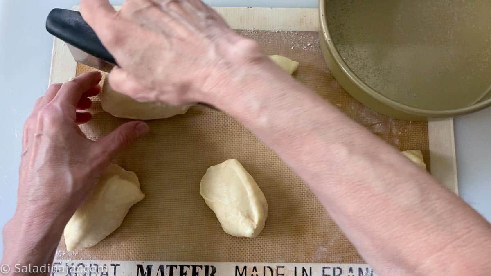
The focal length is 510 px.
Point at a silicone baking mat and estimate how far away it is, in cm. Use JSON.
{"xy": [221, 142], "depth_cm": 53.9}
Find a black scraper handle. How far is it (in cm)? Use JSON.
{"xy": [76, 33], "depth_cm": 43.7}
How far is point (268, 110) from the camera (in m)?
0.35
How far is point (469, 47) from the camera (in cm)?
54.2
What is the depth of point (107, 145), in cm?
49.0
